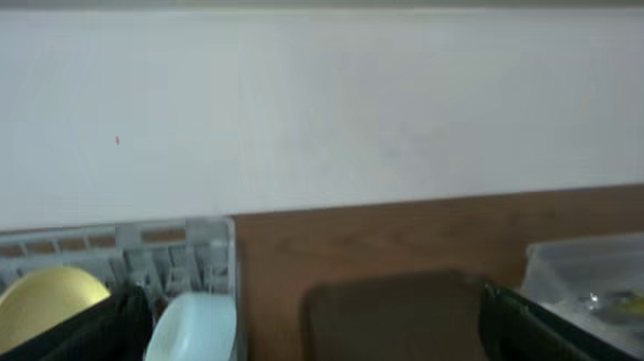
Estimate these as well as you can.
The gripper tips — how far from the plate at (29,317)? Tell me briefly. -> I'd put it at 34.8 cm.
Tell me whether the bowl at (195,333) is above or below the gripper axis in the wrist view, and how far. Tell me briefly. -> Offset is 20.9 cm down.
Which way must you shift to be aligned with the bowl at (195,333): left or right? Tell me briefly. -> Confirmed: left.
